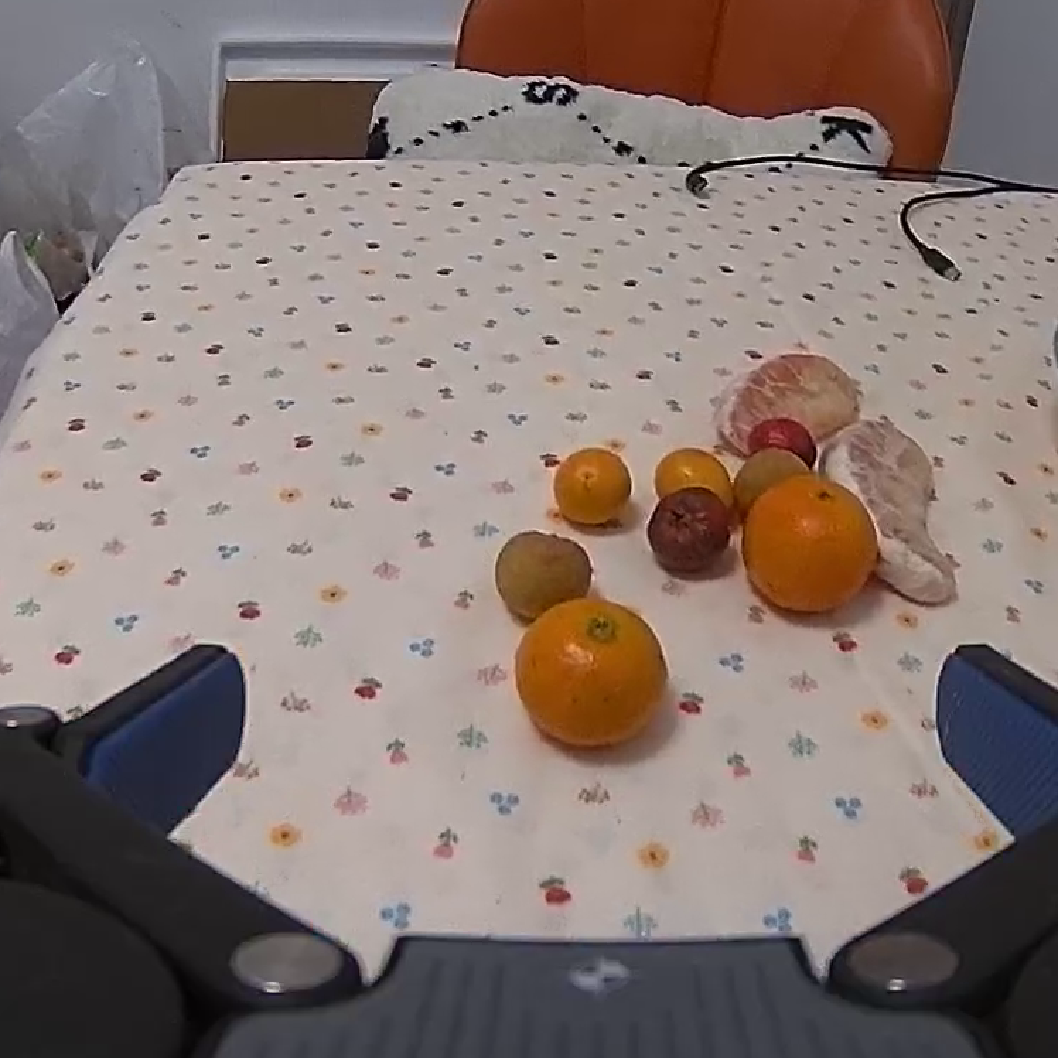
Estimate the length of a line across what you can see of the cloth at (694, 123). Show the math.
Physical size ~ 47.5 cm
Opposite edges: (373, 111), (886, 131)
Apparent size = sqrt((886 - 373)**2 + (131 - 111)**2) = 513 px
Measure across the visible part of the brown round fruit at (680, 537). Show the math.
Physical size ~ 2.7 cm
Opposite edges: (658, 560), (720, 498)
Apparent size = sqrt((720 - 658)**2 + (560 - 498)**2) = 88 px
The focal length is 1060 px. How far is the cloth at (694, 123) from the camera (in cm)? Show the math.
Depth = focal length * physical size / apparent size = 1060 * 47.5 / 513 = 98.1 cm
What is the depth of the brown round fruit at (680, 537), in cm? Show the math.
Depth = focal length * physical size / apparent size = 1060 * 2.7 / 88 = 32.5 cm
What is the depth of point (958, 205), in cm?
67.0
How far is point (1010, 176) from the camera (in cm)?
174.1
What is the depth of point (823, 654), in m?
0.309
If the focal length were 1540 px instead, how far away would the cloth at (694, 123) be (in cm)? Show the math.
Depth = focal length * physical size / apparent size = 1540 * 47.5 / 513 = 142.6 cm
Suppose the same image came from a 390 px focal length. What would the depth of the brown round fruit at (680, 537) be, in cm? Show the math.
Depth = focal length * physical size / apparent size = 390 * 2.7 / 88 = 12.0 cm
